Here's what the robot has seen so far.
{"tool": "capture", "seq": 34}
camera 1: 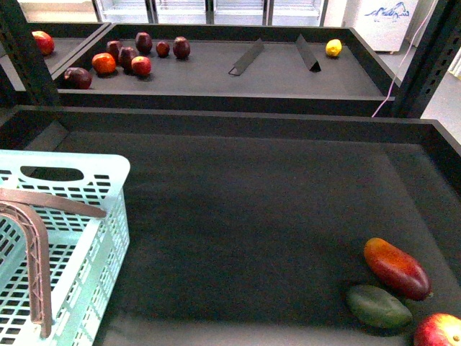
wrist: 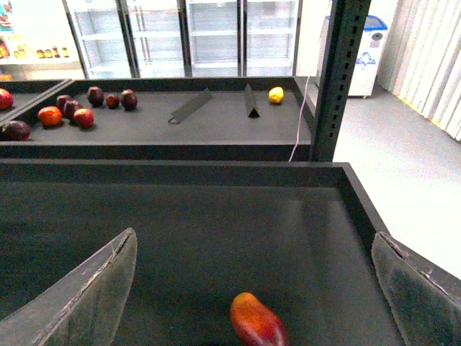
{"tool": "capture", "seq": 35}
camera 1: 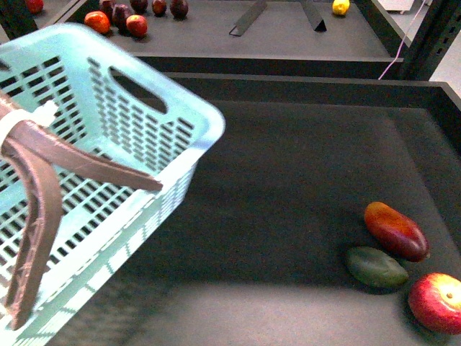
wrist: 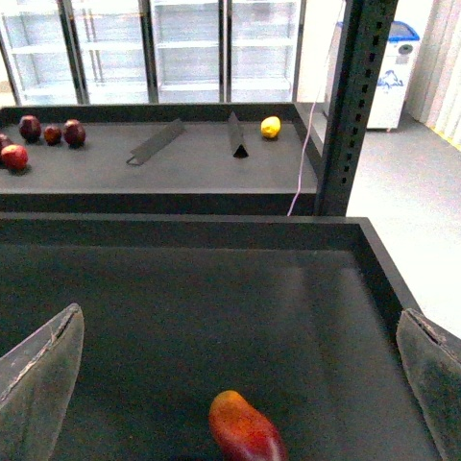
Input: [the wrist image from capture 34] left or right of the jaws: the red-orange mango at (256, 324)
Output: Right
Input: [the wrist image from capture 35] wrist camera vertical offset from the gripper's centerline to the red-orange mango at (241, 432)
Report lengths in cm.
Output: 35.0 cm down
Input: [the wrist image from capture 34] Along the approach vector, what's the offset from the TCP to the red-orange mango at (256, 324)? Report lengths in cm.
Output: About 19.2 cm
